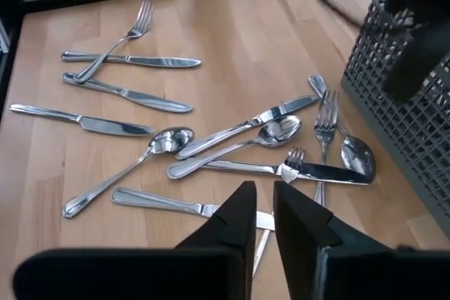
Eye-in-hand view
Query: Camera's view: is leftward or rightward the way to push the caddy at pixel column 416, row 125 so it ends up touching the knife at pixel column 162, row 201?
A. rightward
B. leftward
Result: B.
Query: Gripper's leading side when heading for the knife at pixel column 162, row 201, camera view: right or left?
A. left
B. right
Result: A.
